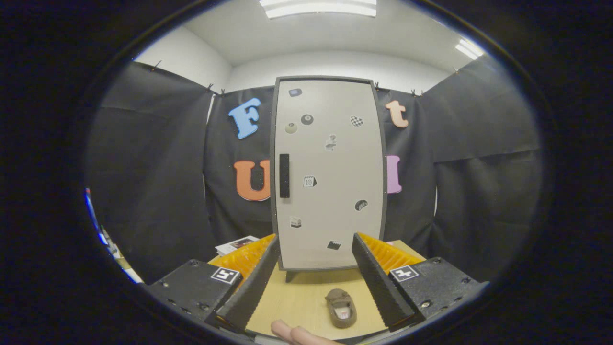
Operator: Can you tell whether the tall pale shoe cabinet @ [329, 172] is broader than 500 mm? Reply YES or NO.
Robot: NO
